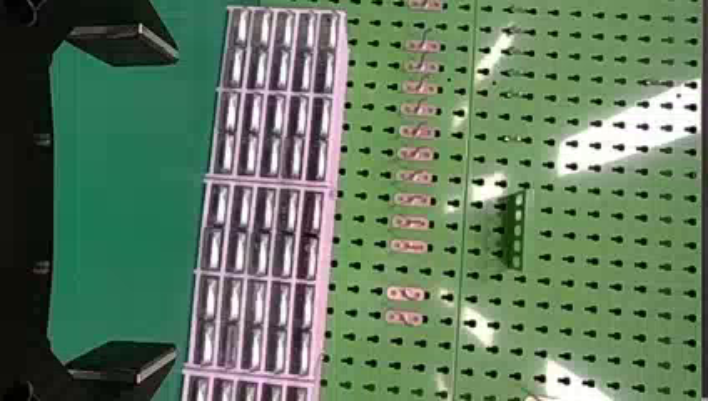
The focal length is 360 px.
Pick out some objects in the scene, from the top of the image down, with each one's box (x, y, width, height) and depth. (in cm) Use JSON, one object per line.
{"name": "pink plastic clip", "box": [406, 40, 36, 13], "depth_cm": 80.9}
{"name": "pink plastic clip", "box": [406, 60, 35, 14], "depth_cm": 80.4}
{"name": "pink plastic clip", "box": [402, 80, 37, 15], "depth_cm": 80.0}
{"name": "pink plastic clip", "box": [401, 102, 38, 15], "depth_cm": 79.4}
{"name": "pink plastic clip", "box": [399, 124, 38, 15], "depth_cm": 79.0}
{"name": "pink plastic clip", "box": [397, 147, 39, 15], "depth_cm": 78.5}
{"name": "pink plastic clip", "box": [397, 170, 37, 15], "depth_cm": 78.1}
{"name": "silver metal fuse", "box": [237, 187, 15, 42], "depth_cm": 63.4}
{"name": "silver metal fuse", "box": [284, 190, 15, 42], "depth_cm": 62.6}
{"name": "pink plastic clip", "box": [394, 194, 40, 13], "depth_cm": 77.8}
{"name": "pink plastic clip", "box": [392, 216, 37, 15], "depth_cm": 77.2}
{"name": "silver metal fuse", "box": [234, 232, 13, 40], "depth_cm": 62.4}
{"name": "silver metal fuse", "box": [281, 236, 13, 41], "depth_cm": 61.8}
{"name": "pink plastic clip", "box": [391, 239, 36, 15], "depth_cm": 76.8}
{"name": "silver metal fuse", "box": [254, 282, 12, 44], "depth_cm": 61.5}
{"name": "silver metal fuse", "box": [302, 286, 12, 43], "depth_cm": 61.0}
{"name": "pink plastic clip", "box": [387, 287, 39, 14], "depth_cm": 75.8}
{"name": "pink plastic clip", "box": [386, 311, 38, 15], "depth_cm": 75.2}
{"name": "silver metal fuse", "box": [249, 327, 13, 44], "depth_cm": 60.9}

